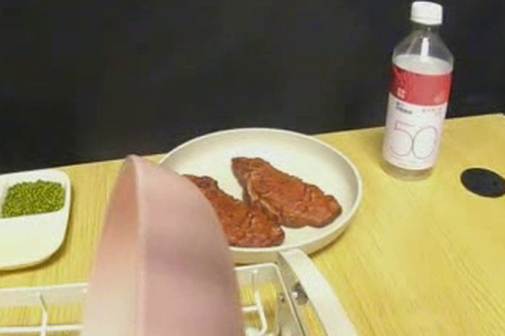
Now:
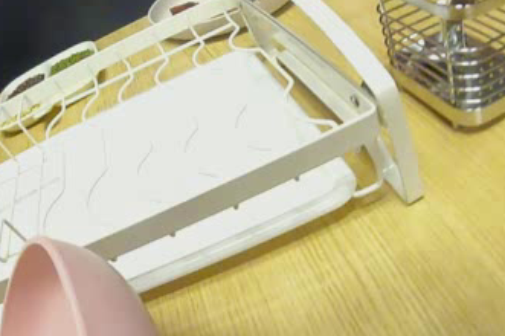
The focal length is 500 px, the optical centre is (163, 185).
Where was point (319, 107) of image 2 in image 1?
out of view
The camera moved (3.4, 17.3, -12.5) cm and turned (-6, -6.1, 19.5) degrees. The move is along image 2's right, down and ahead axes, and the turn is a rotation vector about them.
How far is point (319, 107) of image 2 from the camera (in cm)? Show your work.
Match in image 1: out of view, so can't triangulate
Depth ≈ 35.7 cm
